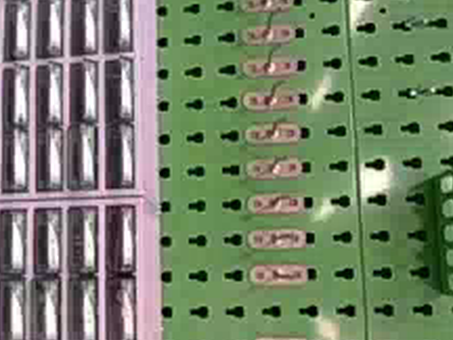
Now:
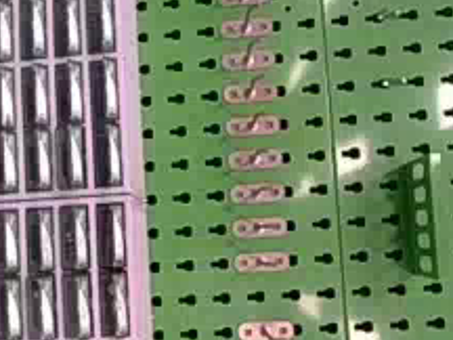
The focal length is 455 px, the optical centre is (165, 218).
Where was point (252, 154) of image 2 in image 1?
[271, 162]
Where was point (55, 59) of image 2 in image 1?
[71, 58]
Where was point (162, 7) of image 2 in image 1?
[183, 12]
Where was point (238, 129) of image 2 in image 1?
[257, 136]
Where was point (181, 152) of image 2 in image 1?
[198, 159]
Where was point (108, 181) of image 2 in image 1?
[119, 183]
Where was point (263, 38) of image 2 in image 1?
[285, 45]
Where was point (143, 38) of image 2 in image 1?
[163, 43]
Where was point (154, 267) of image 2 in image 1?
[165, 276]
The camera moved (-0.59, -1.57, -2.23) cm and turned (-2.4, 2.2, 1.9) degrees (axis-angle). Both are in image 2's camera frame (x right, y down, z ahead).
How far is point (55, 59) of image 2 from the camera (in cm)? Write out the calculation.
In image 1: (71, 58)
Lens distortion: small
Without the rotation = (71, 58) rotated by (2.4, -2.2, -1.9) degrees = (45, 38)
Parallax in y = 38 - 59 = -21 px
Pixels from centre = 38 - 218 = -180 px
Depth = (focal length · move down - pixels from centre · move ahead) / parallax = (455 · (-1.57) - (-180) · (-2.23)) / (-21) = (-714.35 - 401.4) / (-21) = -1115.75 / (-21) = 53.1 cm
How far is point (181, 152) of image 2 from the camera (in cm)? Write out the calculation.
In image 1: (198, 159)
Lens distortion: small
Without the rotation = (198, 159) rotated by (2.4, -2.2, -1.9) degrees = (178, 139)
Parallax in y = 139 - 152 = -13 px
Pixels from centre = 139 - 218 = -79 px
Depth = (focal length · move down - pixels from centre · move ahead) / parallax = (455 · (-1.57) - (-79) · (-2.23)) / (-13) = (-714.35 - 176.17) / (-13) = -890.52 / (-13) = 68.5 cm
